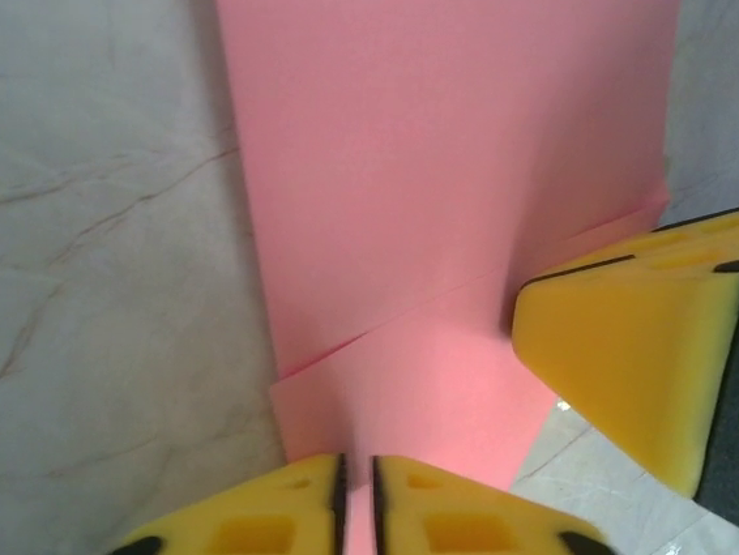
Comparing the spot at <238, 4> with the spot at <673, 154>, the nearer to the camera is the spot at <238, 4>.
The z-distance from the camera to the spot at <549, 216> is 4 in.
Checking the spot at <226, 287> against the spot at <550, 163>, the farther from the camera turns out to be the spot at <550, 163>.
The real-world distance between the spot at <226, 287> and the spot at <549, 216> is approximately 3 in.
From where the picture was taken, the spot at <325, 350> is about 3 in away.
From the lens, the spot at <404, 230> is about 3 in away.
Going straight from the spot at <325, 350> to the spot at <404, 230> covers 1 in.
